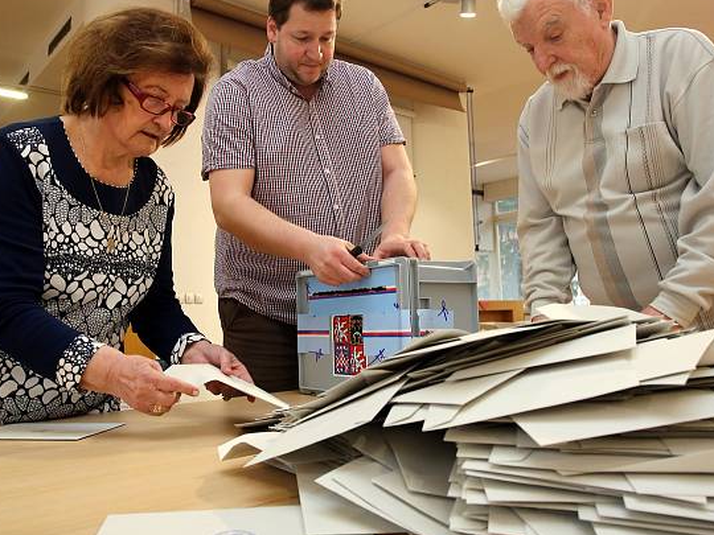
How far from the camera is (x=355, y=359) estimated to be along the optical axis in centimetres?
102

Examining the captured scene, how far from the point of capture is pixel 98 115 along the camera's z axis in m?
1.01

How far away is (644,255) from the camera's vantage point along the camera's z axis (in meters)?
1.22

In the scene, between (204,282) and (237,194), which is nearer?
(237,194)

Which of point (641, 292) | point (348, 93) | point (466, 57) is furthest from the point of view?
point (466, 57)

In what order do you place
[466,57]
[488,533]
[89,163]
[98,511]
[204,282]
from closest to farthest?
[488,533]
[98,511]
[89,163]
[204,282]
[466,57]

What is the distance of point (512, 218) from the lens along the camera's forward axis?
12.5 metres

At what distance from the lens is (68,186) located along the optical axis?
967 millimetres

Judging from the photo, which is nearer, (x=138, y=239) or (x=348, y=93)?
(x=138, y=239)

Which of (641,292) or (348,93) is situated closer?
(641,292)

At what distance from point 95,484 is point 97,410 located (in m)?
0.55

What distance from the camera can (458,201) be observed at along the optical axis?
675 centimetres

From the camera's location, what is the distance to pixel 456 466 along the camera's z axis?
374 mm

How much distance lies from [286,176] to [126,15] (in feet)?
1.60

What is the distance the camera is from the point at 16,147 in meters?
0.94

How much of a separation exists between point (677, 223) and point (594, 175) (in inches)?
7.3

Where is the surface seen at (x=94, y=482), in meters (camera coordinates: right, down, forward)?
(-0.24, 0.19, 0.56)

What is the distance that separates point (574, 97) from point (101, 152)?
3.11 ft

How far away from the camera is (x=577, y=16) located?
128 cm

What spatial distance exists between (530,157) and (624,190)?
0.25m

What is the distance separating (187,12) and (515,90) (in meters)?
4.14

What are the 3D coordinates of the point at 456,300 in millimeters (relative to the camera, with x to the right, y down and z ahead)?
(169, 56, 1063)

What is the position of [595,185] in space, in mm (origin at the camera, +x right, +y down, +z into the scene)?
(483, -166, 1276)
